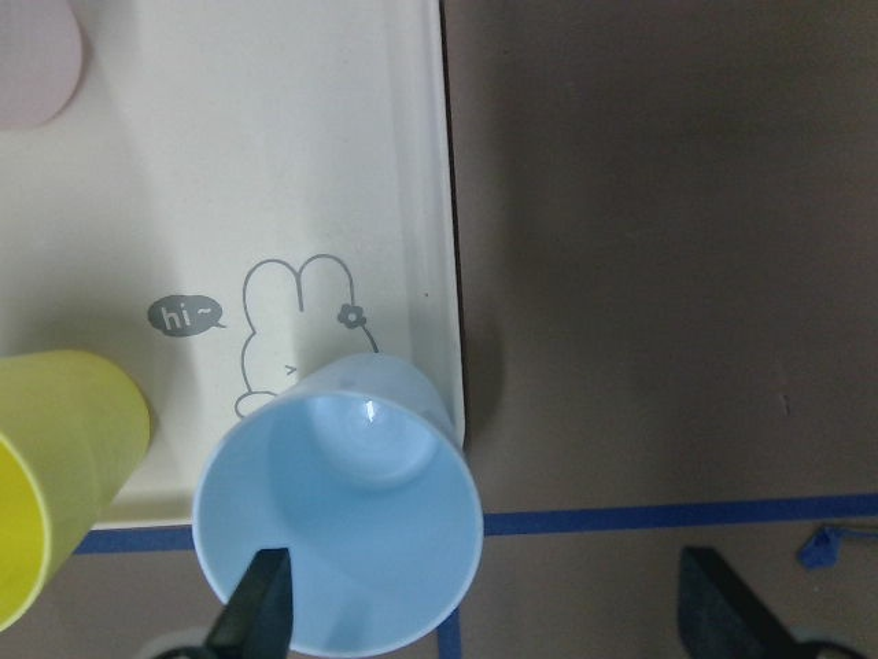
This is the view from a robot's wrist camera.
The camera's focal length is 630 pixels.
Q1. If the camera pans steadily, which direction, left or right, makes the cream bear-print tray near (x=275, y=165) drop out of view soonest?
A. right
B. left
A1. A

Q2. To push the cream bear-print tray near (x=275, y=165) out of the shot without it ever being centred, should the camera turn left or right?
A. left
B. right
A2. B

